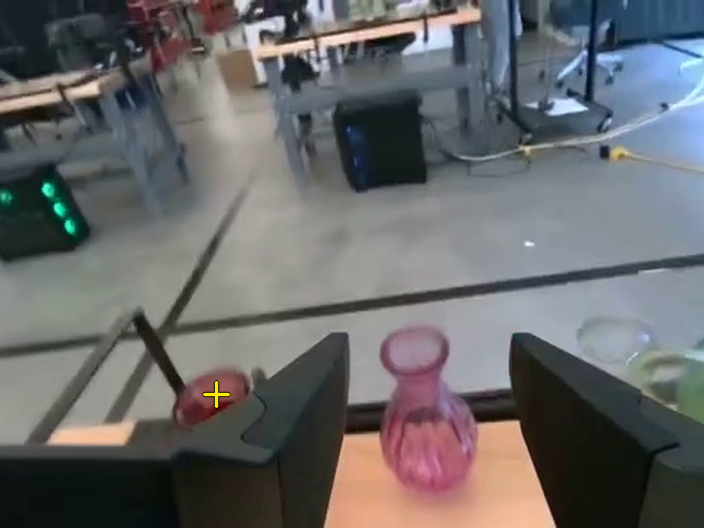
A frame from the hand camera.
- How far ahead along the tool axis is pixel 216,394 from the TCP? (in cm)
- 12.5cm
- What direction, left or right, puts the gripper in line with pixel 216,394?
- left
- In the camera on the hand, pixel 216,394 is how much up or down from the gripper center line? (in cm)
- 10.0cm down
